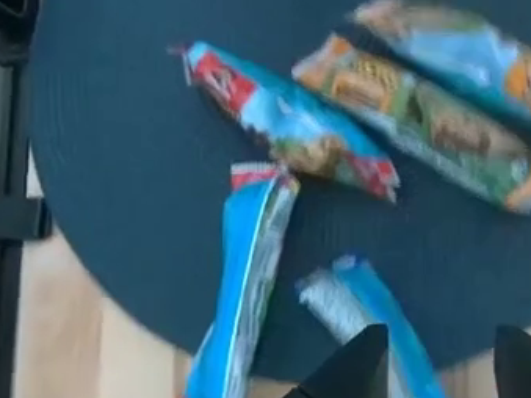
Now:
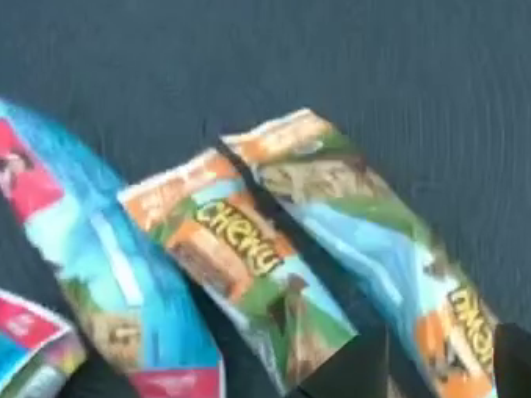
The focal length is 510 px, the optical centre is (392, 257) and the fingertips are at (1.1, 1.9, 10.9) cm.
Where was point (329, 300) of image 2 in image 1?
[442, 92]
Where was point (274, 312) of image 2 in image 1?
[411, 108]
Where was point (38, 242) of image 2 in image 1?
[251, 121]
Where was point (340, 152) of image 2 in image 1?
[416, 3]
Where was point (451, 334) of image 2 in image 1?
[530, 73]
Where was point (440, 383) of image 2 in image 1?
out of view
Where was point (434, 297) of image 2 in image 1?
[510, 59]
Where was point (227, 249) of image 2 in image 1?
[369, 80]
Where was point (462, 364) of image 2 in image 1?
out of view
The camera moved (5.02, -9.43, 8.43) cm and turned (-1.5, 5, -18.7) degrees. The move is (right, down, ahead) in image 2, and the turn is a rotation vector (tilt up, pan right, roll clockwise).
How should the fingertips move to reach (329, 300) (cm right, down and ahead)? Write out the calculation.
In image 1: (442, 92)
Lens distortion: small
With the camera's turn undone = (442, 92) rotated by (1.5, -5, 18.7) degrees = (451, 97)
Shift in y = 97 - 300 = -203 px
Pixels from centre = 97 - 257 = -160 px
Depth = (focal length * move down - pixels from centre * move ahead) / shift = (510 * (-9.43) - (-160) * 8.43) / (-203) = (-4809.3 - (-1348.8)) / (-203) = -3460.5 / (-203) = 17.0 cm
Right of the camera = (x - centre x) * depth / focal length = (329 - 392) * 17.0 / 510 = -2.1 cm
Down from the camera = (y - centre y) * depth / focal length = (300 - 257) * 17.0 / 510 = 1.4 cm
From the fingertips = (right, down, depth) - fingertips = (-2.1, 1.4, 17.0) - (1.1, 1.9, 10.9) = (-3.2, -0.5, 6.1) cm
Would closing now pinch that exact spot? no
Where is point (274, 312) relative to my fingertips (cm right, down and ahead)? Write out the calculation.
In image 1: (411, 108)
Lens distortion: small
With the camera's turn undone = (411, 108) rotated by (1.5, -5, 18.7) degrees = (416, 101)
Shift in y = 101 - 312 = -211 px
Pixels from centre = 101 - 257 = -156 px
Depth = (focal length * move down - pixels from centre * move ahead) / shift = (510 * (-9.43) - (-156) * 8.43) / (-211) = (-4809.3 - (-1315.08)) / (-211) = -3494.22 / (-211) = 16.6 cm
Right of the camera = (x - centre x) * depth / focal length = (274 - 392) * 16.6 / 510 = -3.8 cm
Down from the camera = (y - centre y) * depth / focal length = (312 - 257) * 16.6 / 510 = 1.8 cm
From the fingertips = (right, down, depth) - fingertips = (-3.8, 1.8, 16.6) - (1.1, 1.9, 10.9) = (-4.9, -0.1, 5.7) cm
Would closing now pinch that exact spot? no
